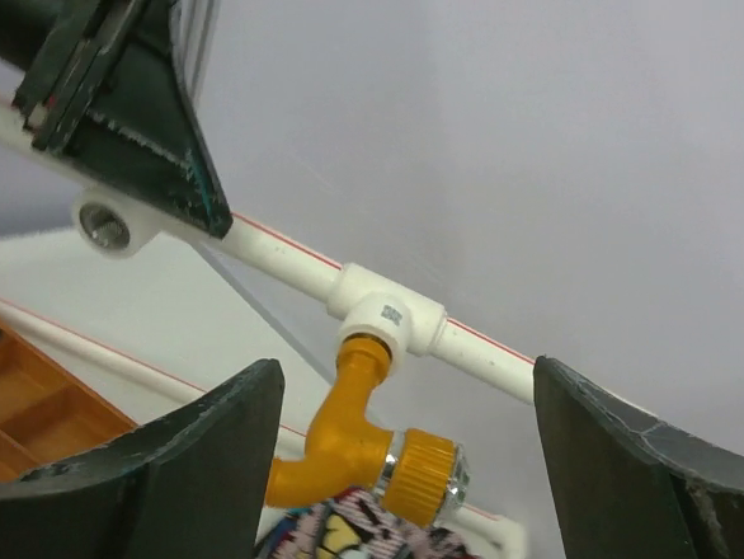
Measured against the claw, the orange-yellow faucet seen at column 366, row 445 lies left.
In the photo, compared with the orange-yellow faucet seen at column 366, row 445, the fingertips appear higher.
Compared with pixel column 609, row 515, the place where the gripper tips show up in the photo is higher.
